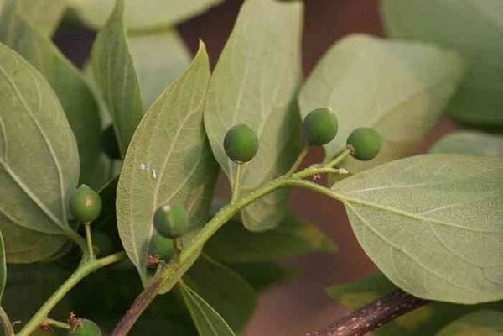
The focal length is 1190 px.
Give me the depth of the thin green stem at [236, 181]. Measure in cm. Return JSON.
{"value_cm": 27.2}
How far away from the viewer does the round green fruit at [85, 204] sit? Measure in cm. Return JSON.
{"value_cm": 26.7}
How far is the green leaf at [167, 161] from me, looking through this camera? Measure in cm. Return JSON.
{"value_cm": 27.4}
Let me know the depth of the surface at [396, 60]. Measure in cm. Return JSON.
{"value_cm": 32.9}
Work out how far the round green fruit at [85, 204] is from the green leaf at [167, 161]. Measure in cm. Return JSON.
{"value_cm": 2.1}
